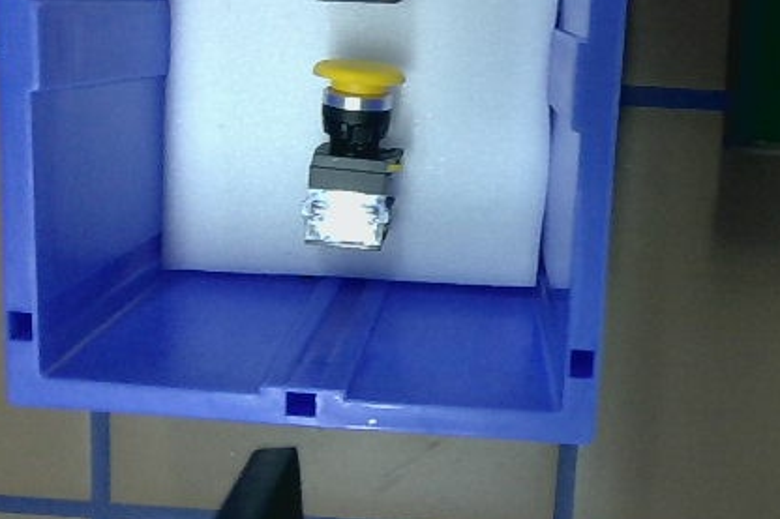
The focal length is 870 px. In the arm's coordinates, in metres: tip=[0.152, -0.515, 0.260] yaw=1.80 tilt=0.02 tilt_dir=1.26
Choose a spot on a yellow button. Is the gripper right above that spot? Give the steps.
Yellow button: at (353, 75)
Spot straight below the gripper: (526, 213)
Offset right in the image ≈ -0.071 m
Offset up in the image ≈ 0.066 m
Image right, in the arm's axes = (cos(yaw), sin(yaw)) = (cos(1.80), sin(1.80)) = (-0.227, 0.974)
Image up, in the arm's axes = (-sin(yaw), cos(yaw)) = (-0.974, -0.227)
Move = offset right × image right + offset up × image up = -0.071 × (-0.227, 0.974) + 0.066 × (-0.974, -0.227) = (-0.048, -0.084) m
Target = tip + move = (0.152, -0.515) + (-0.048, -0.084) = (0.104, -0.599) m
Distance to move = √((-0.048)² + (-0.084)²) = 0.097 m
Lined up (within 0.02 m)? 0.097 ≥ 0.02, so no
